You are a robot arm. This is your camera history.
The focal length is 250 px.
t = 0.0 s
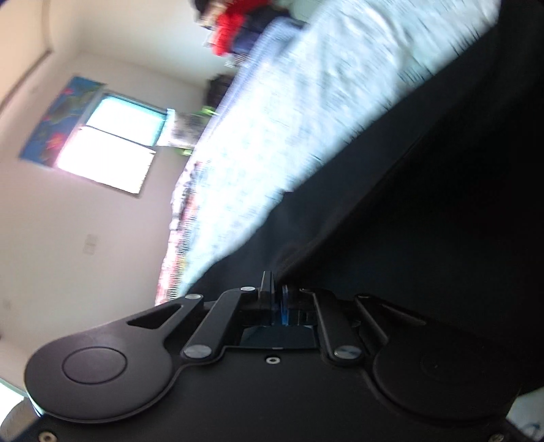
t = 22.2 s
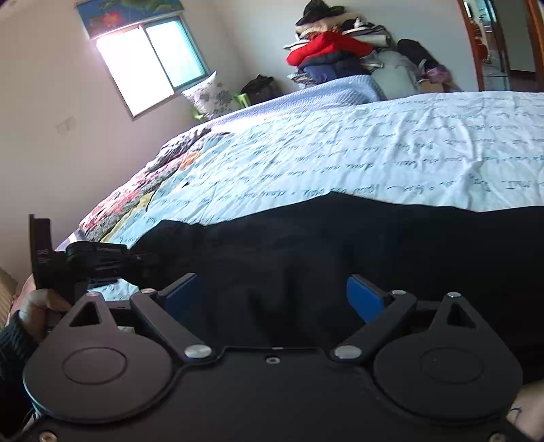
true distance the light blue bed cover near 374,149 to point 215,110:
231 cm
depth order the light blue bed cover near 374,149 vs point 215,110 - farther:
point 215,110
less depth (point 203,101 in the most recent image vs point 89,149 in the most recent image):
point 89,149 in the most recent image
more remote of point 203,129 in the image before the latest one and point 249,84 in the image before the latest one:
point 203,129 in the image before the latest one
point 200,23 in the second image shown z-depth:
232 cm
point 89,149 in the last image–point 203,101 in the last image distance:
123 cm
